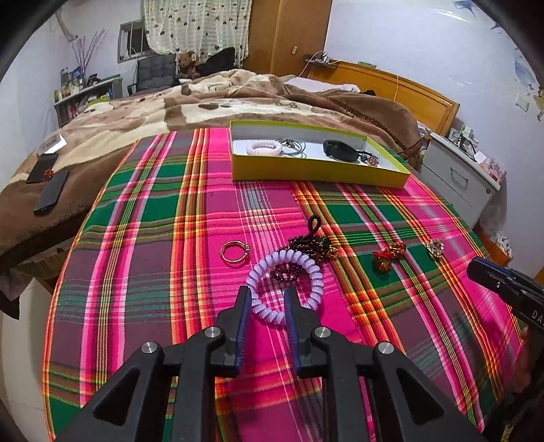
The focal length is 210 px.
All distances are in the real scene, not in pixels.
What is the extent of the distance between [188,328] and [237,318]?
5.3 centimetres

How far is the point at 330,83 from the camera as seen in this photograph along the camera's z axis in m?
1.442

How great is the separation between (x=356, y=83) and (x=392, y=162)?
1514 millimetres

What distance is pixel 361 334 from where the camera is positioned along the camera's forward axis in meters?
0.130

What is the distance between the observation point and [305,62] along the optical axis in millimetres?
1486

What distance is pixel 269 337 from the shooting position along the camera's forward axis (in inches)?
4.91

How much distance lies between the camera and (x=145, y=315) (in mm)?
119

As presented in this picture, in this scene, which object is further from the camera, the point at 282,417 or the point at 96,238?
the point at 96,238

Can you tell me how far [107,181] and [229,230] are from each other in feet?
0.682

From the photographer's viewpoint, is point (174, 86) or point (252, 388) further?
point (174, 86)

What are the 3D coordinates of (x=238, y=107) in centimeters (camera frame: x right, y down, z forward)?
(-12.0, -49.7, 67.7)

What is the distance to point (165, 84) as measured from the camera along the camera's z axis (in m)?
1.547

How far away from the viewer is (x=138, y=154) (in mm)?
270

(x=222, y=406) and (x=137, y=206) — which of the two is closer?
(x=222, y=406)

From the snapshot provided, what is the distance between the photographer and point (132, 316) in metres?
0.116

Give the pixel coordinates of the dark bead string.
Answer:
(306, 248)

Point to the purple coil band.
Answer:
[286, 288]

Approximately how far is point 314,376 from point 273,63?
7.088 ft

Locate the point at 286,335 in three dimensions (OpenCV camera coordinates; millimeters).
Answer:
(11, 64, 127)
